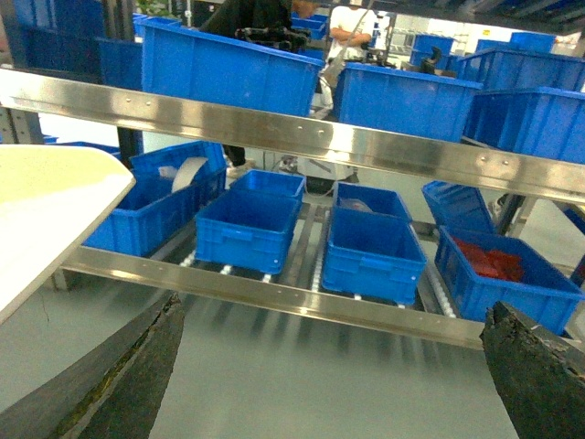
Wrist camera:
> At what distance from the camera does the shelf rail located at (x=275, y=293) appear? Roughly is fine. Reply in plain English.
Estimated at 1180 millimetres.
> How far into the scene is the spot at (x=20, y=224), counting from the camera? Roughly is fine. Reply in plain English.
It's 255 millimetres away.
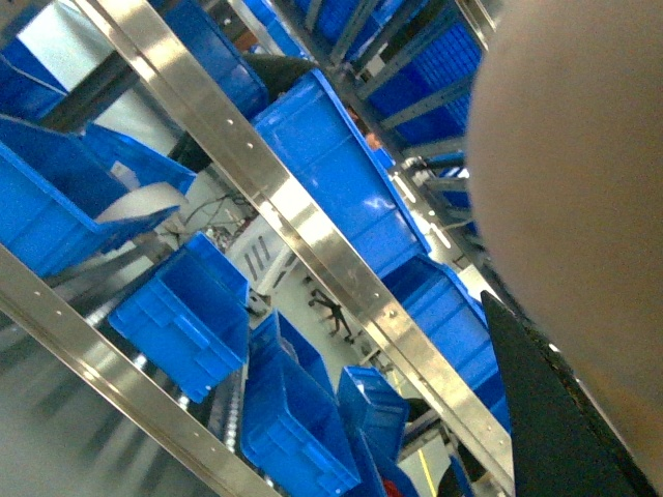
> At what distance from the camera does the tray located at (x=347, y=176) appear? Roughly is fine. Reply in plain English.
Estimated at 863 millimetres.
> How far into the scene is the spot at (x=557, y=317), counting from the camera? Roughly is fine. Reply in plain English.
It's 69 millimetres away.
